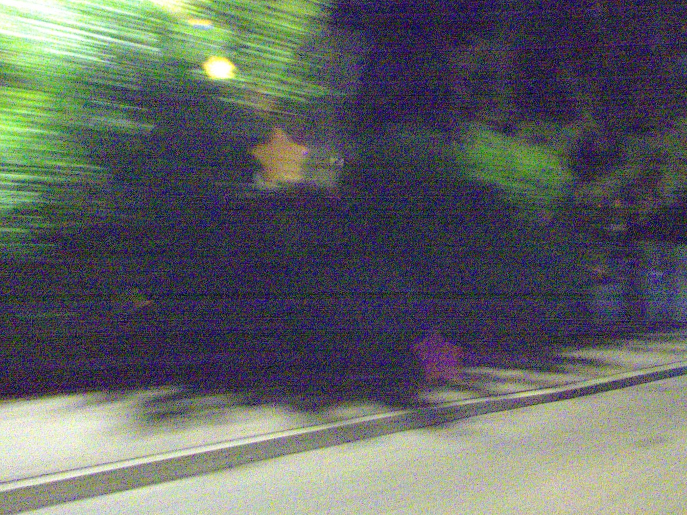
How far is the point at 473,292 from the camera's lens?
7138 millimetres

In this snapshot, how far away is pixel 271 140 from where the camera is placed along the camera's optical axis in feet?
17.6

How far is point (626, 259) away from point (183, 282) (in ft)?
37.0

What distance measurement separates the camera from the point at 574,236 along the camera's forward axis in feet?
26.8

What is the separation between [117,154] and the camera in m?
5.11

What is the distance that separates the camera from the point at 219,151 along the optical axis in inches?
204

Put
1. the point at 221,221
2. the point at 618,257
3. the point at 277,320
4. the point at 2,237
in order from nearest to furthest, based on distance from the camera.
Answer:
the point at 2,237, the point at 221,221, the point at 277,320, the point at 618,257

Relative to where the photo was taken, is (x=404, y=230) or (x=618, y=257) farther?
(x=618, y=257)

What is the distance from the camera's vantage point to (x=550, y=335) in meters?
7.53

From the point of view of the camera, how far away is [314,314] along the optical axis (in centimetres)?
608

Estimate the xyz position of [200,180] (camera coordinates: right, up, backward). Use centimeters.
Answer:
(-152, 79, -525)

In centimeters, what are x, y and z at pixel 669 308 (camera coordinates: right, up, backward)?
(693, -105, -983)

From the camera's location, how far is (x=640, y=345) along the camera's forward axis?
6933 millimetres

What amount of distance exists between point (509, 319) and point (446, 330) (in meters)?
1.30

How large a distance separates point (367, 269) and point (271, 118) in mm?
2235

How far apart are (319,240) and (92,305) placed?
2.55 meters

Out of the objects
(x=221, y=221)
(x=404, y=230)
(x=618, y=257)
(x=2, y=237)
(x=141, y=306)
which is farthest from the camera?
(x=618, y=257)

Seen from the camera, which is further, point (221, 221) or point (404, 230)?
point (404, 230)

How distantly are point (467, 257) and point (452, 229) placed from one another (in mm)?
463

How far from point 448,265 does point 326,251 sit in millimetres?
1916

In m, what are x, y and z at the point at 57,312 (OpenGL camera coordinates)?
(-2.74, -0.50, -4.85)

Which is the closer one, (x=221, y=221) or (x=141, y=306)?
(x=141, y=306)

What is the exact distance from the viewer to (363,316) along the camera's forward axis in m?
6.42
